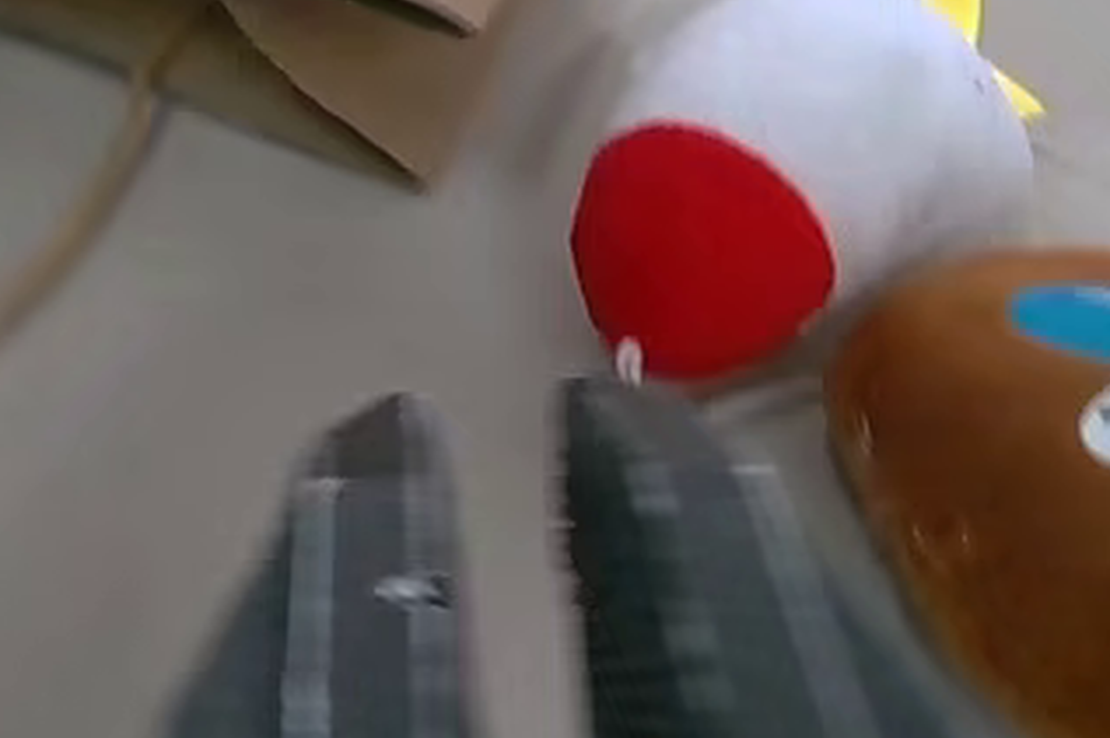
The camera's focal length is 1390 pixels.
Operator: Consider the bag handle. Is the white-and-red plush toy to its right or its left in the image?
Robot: right
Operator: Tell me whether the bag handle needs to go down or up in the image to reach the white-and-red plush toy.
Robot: up
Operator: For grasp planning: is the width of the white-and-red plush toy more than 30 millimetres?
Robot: yes
